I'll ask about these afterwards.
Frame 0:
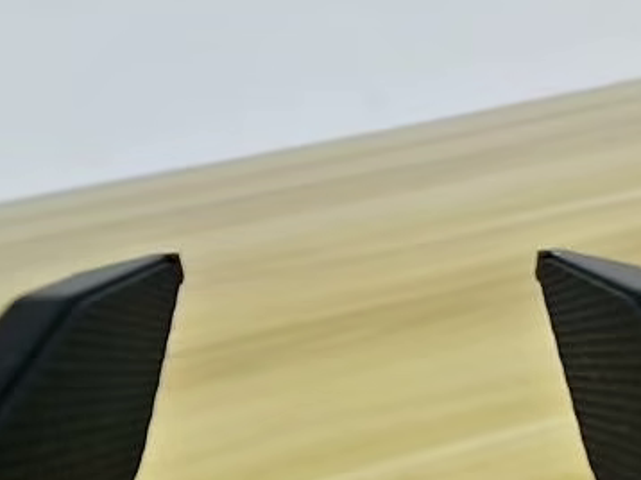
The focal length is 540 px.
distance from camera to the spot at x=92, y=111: 0.502 meters
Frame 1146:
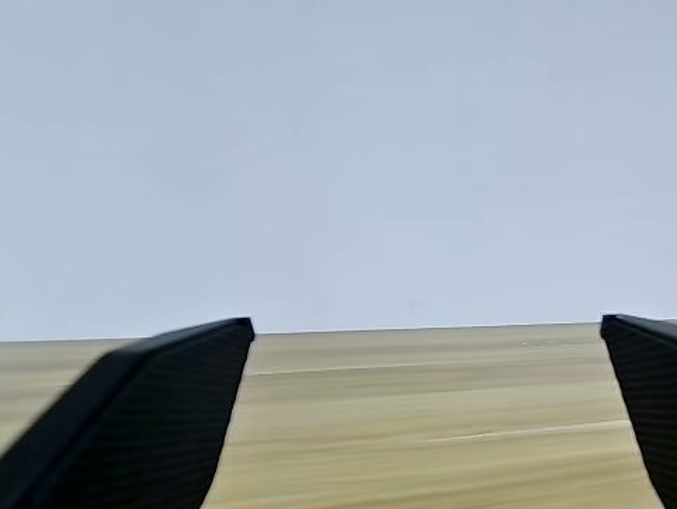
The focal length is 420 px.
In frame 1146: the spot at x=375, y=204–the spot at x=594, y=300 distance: 0.415 meters
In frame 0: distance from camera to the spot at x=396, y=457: 0.187 meters
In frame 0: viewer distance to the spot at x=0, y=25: 0.466 meters
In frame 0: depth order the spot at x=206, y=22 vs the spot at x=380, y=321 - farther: The spot at x=206, y=22
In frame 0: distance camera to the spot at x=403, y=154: 0.535 meters
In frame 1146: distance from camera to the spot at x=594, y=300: 0.687 meters
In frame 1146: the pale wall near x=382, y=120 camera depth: 0.652 meters
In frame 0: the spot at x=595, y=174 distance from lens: 0.425 meters
